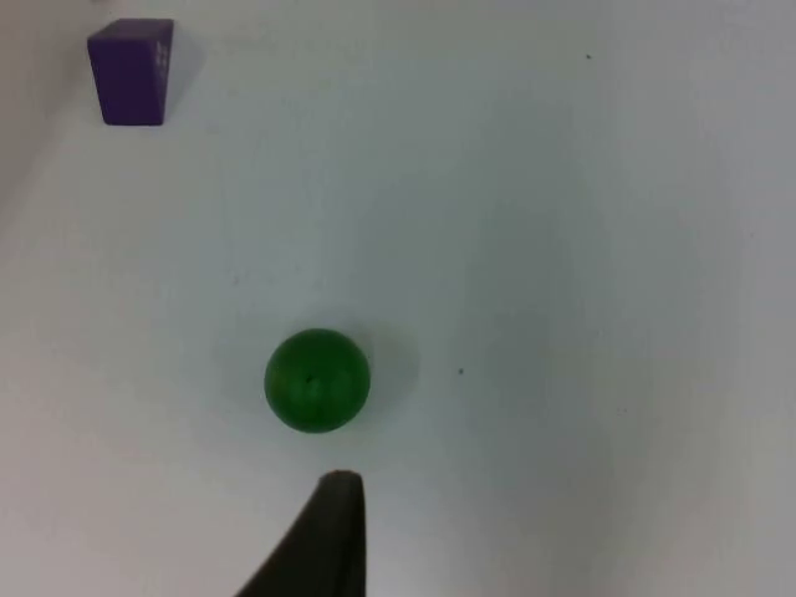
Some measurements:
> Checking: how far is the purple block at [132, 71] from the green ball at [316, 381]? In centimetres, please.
~17.6 cm
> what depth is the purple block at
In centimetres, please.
~36.0 cm
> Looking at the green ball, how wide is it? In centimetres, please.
~4.4 cm
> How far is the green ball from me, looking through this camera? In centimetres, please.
~30.9 cm
